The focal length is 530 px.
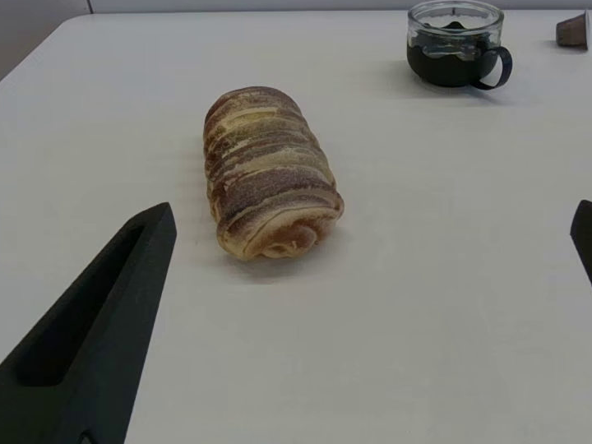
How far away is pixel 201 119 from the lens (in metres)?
0.417

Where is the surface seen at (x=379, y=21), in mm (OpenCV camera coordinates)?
(90, -213, 566)

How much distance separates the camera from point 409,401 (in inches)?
8.50

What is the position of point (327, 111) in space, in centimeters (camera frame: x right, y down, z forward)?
(2.6, -8.6, 41.7)

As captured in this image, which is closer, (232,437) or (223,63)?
(232,437)

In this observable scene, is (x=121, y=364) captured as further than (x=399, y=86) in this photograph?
No

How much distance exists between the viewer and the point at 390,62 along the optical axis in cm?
48.1

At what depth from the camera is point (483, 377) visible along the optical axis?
221 mm

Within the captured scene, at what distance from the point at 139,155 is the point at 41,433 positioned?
0.331 m

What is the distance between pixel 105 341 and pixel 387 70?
1.405ft

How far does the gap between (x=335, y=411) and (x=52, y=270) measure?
0.174 meters

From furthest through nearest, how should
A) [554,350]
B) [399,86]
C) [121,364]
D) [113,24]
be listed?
[113,24], [399,86], [554,350], [121,364]

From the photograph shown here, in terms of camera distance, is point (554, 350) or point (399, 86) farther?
point (399, 86)

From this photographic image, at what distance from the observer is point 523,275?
0.877 feet

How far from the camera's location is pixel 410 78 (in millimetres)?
455

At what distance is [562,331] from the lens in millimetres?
237

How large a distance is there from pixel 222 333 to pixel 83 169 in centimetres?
18.4

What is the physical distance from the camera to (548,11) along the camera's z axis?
56.8 centimetres

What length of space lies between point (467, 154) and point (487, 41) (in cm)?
10.5

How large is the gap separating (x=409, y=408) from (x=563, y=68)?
37.8 cm

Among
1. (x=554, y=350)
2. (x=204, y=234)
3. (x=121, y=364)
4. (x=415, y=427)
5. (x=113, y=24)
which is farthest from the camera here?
(x=113, y=24)

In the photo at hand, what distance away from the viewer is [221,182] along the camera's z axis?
0.292 m

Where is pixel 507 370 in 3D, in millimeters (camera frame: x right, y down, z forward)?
(93, 65, 223)
